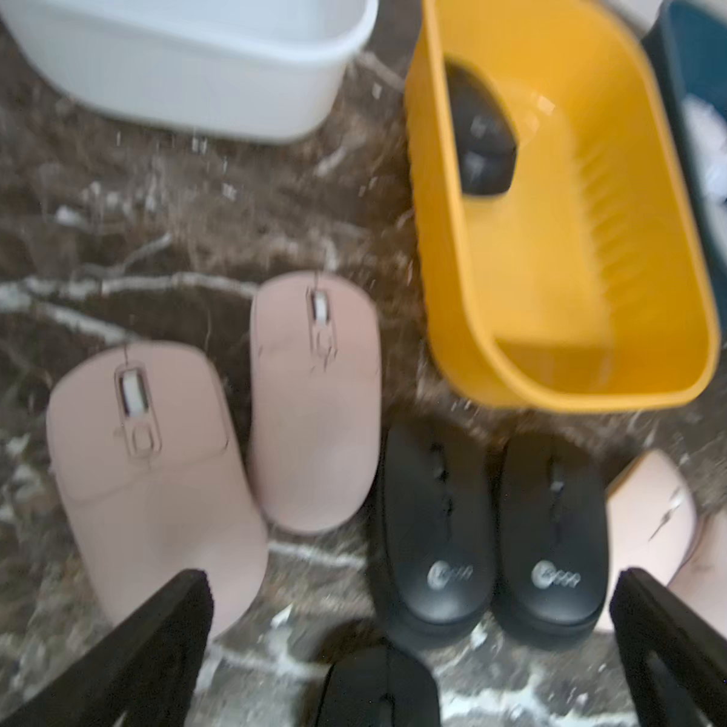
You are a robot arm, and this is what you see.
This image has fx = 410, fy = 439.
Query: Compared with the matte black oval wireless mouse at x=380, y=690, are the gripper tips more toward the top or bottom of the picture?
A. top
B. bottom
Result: A
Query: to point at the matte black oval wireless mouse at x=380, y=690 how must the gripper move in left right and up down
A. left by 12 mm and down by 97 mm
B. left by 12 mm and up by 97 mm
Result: A
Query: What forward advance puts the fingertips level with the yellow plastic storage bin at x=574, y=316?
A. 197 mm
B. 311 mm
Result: A
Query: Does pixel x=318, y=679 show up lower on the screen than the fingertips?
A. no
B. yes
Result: B
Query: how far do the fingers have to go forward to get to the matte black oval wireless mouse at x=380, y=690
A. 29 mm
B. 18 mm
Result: A
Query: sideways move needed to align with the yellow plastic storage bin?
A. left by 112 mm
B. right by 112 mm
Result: B
